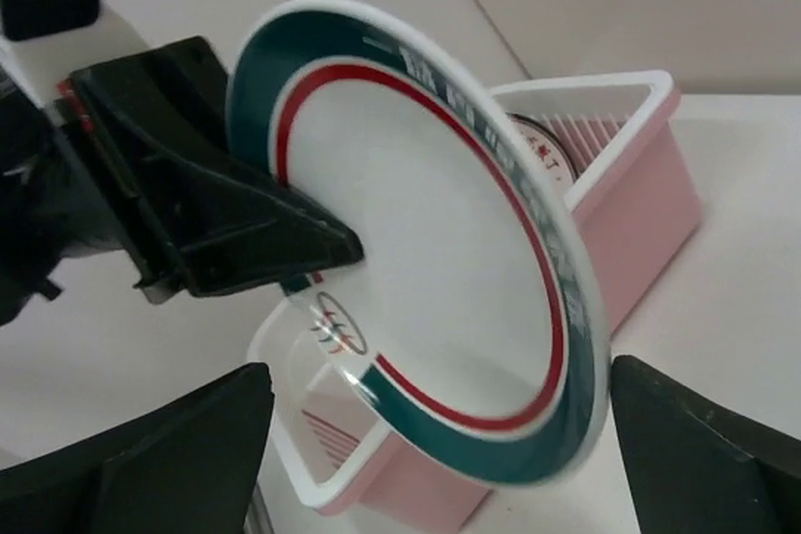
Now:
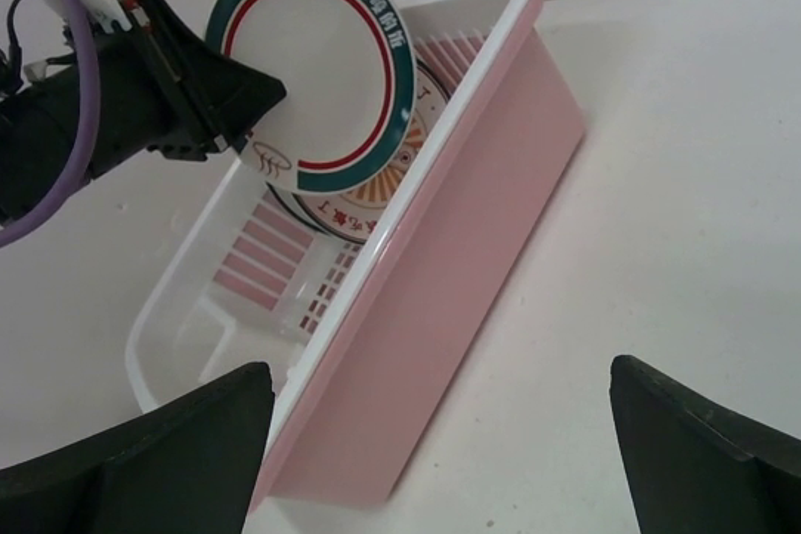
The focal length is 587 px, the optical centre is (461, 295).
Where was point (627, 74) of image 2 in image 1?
[750, 173]
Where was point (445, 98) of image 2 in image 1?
[573, 173]
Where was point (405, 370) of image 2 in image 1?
hidden
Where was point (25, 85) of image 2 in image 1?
moved
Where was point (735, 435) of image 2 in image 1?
on the gripper
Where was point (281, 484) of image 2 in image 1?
[370, 492]
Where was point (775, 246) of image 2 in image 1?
out of view
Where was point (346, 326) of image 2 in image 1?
hidden
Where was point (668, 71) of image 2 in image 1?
[792, 176]
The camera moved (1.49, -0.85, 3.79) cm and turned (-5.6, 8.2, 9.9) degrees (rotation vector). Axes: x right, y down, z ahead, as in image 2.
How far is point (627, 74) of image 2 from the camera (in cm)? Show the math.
Same point in image 1: (750, 173)
Lens distortion: small
Corrected for the turn = (750, 173) rotated by (5.6, -8.2, -9.9) degrees = (630, 80)
Disparity in y = 80 - 74 = 6 px, too small to triangulate
Depth by eye ≈ 51.8 cm
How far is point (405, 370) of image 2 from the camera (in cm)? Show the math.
Same point in image 1: hidden, so can't triangulate
Depth by eye ≈ 43.0 cm
